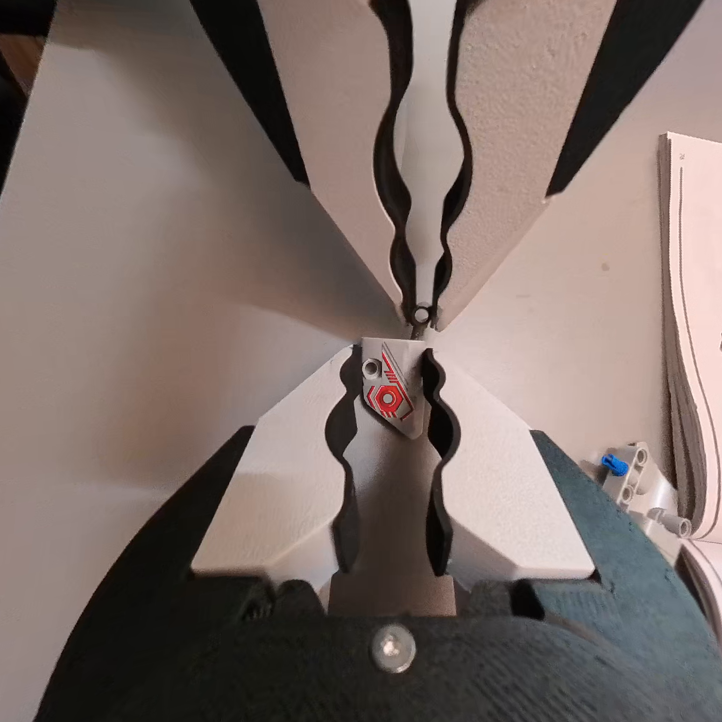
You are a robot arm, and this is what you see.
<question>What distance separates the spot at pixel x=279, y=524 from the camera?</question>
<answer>I'd say 6.9 centimeters.</answer>
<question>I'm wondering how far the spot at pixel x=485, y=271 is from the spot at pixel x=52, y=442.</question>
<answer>My estimate is 16.5 centimeters.</answer>
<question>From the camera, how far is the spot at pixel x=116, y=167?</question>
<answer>18.0 centimeters, roughly.</answer>
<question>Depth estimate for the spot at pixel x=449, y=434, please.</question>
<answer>Its depth is about 9.6 centimeters.</answer>
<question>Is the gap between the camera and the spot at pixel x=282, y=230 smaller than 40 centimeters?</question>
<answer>Yes.</answer>
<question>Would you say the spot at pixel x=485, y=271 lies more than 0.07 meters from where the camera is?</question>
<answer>Yes.</answer>
